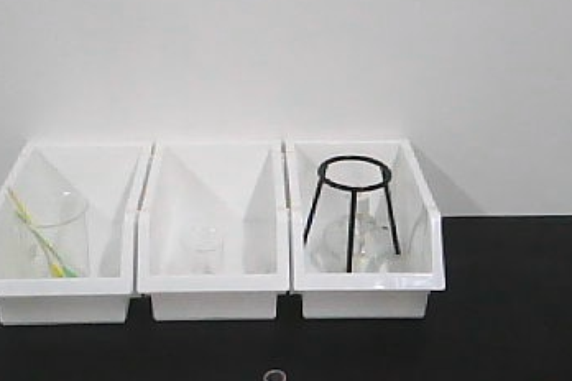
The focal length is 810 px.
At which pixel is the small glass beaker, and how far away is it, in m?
(201, 247), 0.957 m
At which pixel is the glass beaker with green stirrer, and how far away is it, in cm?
(59, 222), 100.4 cm
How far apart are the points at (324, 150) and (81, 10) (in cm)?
33.3
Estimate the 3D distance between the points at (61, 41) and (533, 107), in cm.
57.3
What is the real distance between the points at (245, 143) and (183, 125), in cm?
8.0
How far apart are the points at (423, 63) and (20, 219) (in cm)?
49.5
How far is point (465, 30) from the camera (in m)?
0.950
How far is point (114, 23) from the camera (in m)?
0.934
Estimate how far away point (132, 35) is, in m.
0.940
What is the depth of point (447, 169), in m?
1.021
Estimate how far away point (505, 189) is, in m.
1.038
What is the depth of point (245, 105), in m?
0.984
